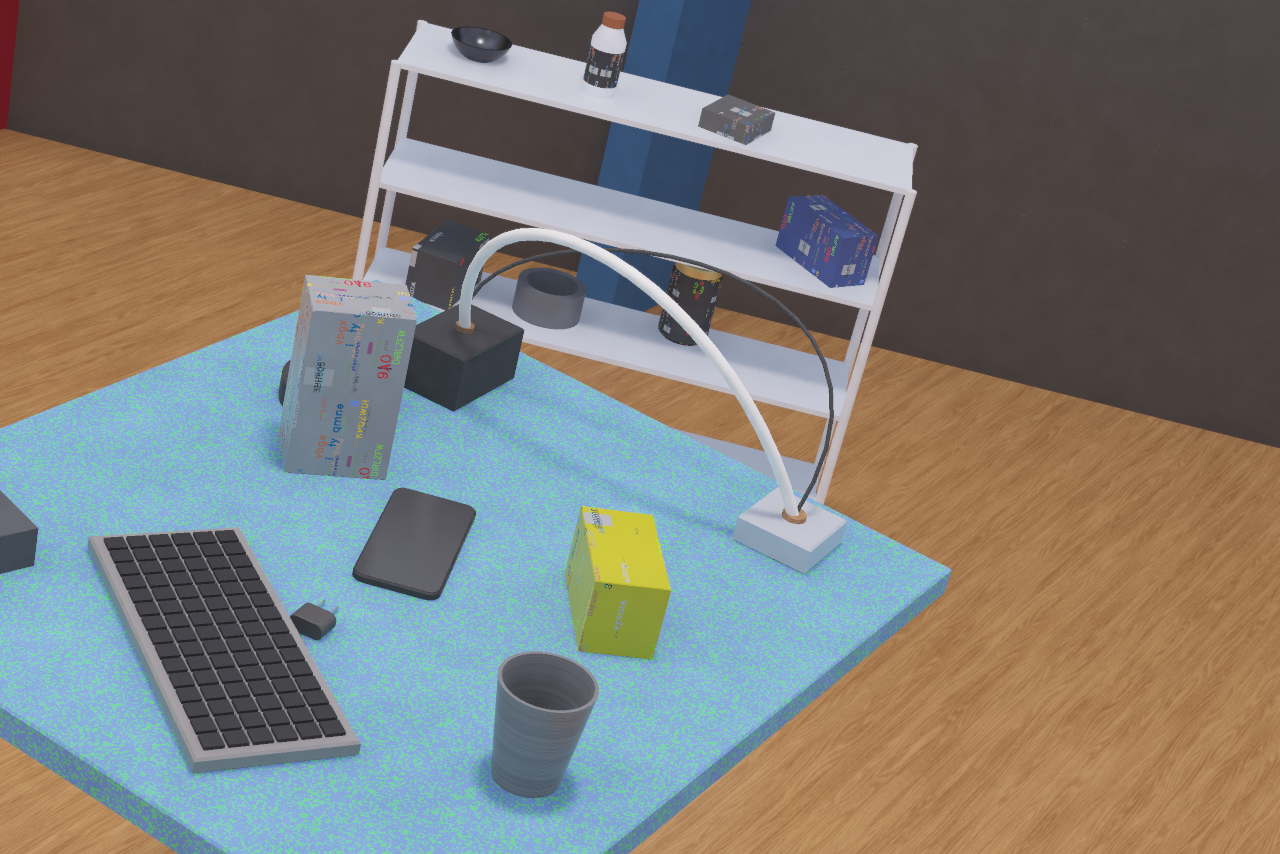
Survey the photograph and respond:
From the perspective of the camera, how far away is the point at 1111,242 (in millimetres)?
4649

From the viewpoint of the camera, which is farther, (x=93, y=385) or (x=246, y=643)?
(x=93, y=385)

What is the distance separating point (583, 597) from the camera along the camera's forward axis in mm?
1974

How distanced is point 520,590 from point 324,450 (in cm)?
23.1

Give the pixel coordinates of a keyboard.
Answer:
(221, 650)

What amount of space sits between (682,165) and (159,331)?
41.93 inches

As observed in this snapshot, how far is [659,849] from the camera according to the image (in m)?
3.217

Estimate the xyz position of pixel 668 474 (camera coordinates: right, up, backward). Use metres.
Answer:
(0.028, -0.046, -2.269)

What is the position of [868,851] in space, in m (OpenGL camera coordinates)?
(0.322, -0.599, -3.317)

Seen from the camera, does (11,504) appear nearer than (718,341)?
Yes

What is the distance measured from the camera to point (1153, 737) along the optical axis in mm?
3742

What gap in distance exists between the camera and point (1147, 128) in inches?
178.58

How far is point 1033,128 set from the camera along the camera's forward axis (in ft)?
14.966

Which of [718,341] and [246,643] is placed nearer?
[246,643]

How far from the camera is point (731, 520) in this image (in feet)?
7.276

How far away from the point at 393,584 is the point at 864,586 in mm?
453

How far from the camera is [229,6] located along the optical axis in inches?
182.39

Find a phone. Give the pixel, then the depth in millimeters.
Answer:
[415,544], 2043 millimeters

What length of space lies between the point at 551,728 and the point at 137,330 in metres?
2.609
